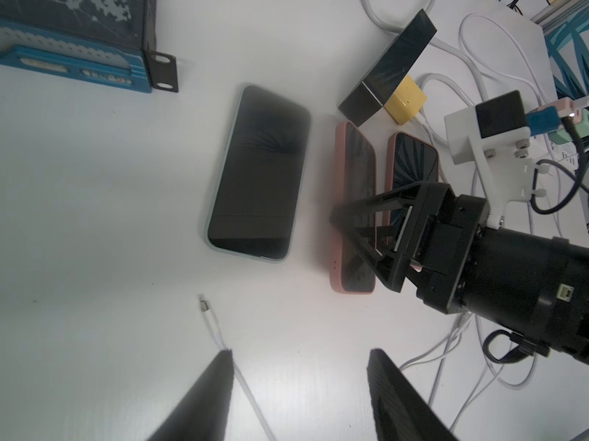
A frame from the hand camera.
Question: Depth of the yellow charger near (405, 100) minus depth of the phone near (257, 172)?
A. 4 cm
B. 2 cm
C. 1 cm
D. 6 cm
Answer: D.

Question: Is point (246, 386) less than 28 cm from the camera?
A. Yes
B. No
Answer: A.

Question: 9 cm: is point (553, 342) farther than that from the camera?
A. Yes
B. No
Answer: A.

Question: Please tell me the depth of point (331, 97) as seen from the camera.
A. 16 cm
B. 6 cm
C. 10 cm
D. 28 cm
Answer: D.

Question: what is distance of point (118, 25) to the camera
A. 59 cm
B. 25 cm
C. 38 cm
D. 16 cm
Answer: D.

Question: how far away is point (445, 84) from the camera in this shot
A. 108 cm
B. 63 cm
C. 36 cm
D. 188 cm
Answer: C.

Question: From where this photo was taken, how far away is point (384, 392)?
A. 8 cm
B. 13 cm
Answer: A.

